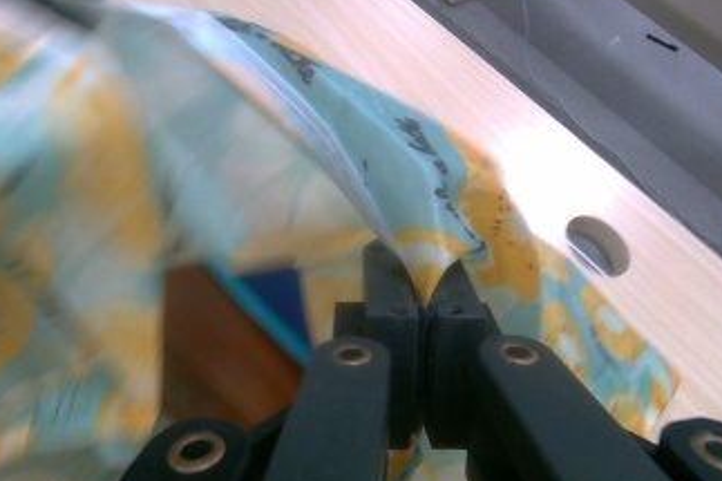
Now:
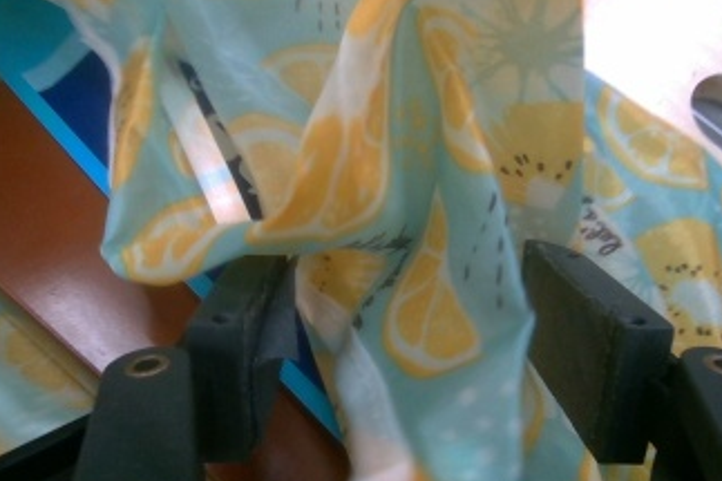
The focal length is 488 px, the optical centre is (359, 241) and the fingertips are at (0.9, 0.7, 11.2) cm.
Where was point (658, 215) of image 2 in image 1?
[541, 296]
